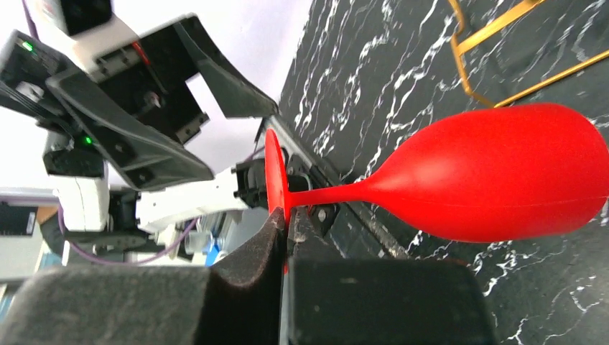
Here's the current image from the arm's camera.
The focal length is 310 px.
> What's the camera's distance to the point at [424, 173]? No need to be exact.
Its depth is about 16 cm.
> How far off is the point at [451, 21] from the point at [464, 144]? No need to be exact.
About 31 cm.
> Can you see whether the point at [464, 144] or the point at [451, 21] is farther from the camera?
The point at [451, 21], it's more distant.
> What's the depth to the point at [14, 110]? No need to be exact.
About 29 cm.
